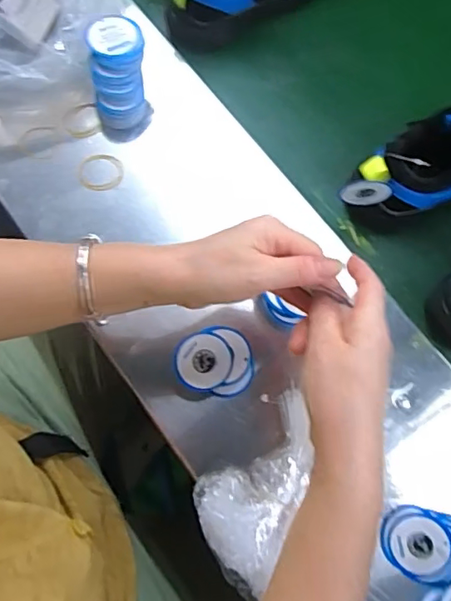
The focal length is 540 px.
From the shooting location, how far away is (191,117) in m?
0.725

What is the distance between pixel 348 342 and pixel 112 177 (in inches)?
12.02

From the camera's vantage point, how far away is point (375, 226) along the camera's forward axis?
55.4cm

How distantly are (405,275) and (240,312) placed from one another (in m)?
0.174

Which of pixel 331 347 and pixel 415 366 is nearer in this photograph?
pixel 331 347

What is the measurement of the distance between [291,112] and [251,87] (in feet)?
0.176

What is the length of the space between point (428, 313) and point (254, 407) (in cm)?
33.8

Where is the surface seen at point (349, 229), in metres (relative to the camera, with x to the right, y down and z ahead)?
(0.130, -0.079, 0.548)

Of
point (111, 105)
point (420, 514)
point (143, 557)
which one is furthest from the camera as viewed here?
point (143, 557)

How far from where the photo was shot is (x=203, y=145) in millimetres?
746

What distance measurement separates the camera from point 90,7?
1.688 ft

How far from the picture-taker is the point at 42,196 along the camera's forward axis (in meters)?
0.519

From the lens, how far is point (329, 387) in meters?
0.329

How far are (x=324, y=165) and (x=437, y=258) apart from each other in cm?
15.8

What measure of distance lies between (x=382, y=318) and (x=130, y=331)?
295mm

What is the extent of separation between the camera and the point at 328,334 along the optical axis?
352 mm

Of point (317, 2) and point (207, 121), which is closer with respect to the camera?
point (317, 2)

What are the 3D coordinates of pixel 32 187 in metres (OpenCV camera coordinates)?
(-0.186, -0.114, 0.522)

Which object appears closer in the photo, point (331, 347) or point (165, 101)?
point (331, 347)

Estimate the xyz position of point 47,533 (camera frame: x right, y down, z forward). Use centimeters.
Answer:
(-11.0, 14.2, 36.2)

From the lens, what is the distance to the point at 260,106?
22.88 inches

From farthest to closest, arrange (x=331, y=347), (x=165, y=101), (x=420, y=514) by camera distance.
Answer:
(x=165, y=101) > (x=420, y=514) > (x=331, y=347)

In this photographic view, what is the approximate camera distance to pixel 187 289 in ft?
1.201
